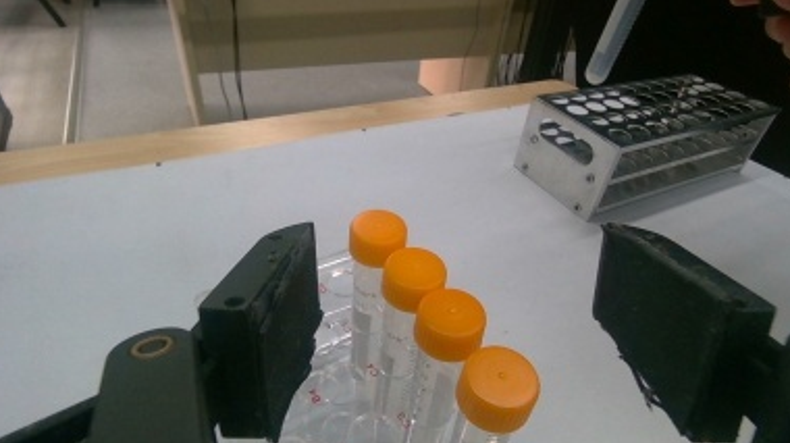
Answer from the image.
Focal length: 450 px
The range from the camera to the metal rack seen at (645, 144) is 35.7 cm.
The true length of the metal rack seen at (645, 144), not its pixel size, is 26.3 cm.
